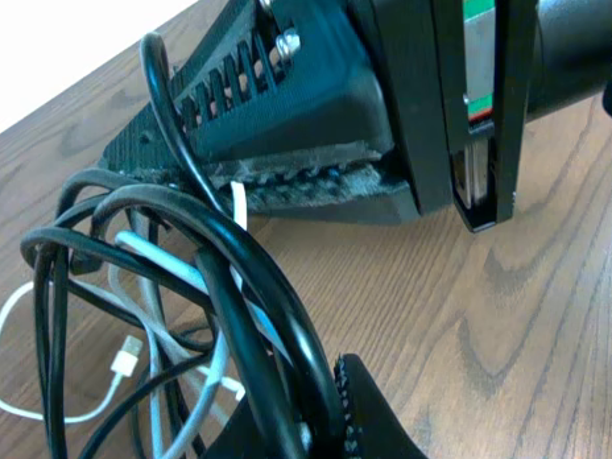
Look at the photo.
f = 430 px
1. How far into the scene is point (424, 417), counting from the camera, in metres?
0.303
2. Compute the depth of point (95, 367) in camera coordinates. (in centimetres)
33.1
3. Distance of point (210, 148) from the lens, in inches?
3.7
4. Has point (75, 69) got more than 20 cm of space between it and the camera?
yep
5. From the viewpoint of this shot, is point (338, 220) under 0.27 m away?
yep
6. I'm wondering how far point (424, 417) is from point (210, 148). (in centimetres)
28.0
